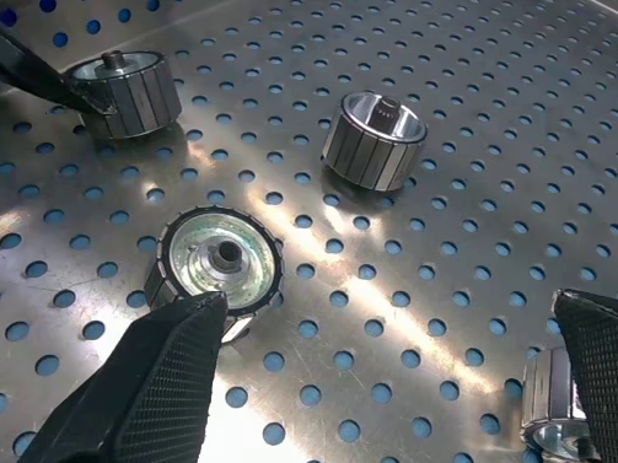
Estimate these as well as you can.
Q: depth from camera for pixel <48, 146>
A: about 7.7 inches
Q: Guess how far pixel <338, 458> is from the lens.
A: about 5.5 inches
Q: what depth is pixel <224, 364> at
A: about 6.0 inches
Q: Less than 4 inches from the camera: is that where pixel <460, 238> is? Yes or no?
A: no
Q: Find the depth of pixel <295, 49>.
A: about 10.1 inches
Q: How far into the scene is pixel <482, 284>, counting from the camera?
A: about 7.1 inches
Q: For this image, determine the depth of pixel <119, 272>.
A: about 6.6 inches
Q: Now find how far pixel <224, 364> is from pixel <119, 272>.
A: about 1.9 inches
